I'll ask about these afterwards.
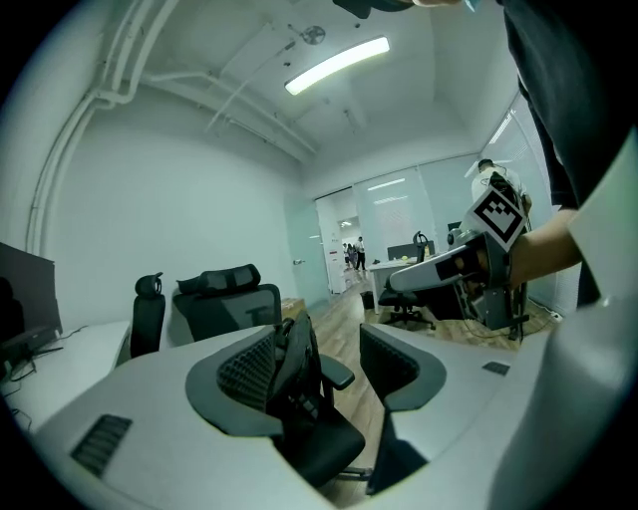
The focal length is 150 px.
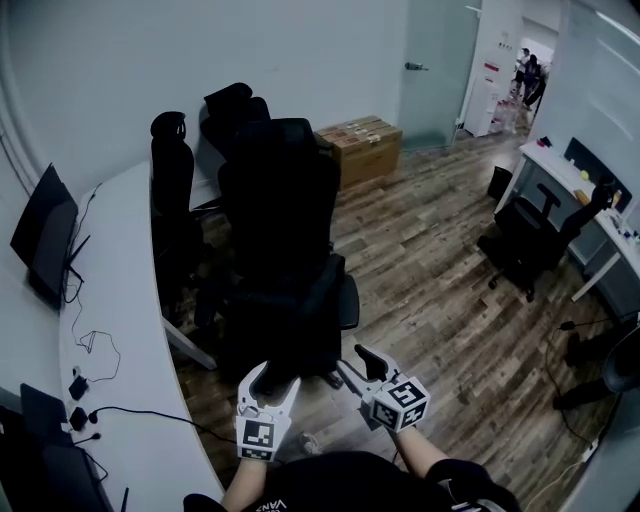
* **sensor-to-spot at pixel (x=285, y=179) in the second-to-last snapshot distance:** 9.4 ft
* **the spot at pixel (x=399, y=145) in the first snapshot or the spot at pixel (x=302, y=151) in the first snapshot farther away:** the spot at pixel (x=302, y=151) in the first snapshot
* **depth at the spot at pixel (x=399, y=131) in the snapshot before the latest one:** 7.6 ft
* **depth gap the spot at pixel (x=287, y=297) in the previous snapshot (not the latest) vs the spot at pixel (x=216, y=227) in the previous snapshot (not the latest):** 2.7 ft
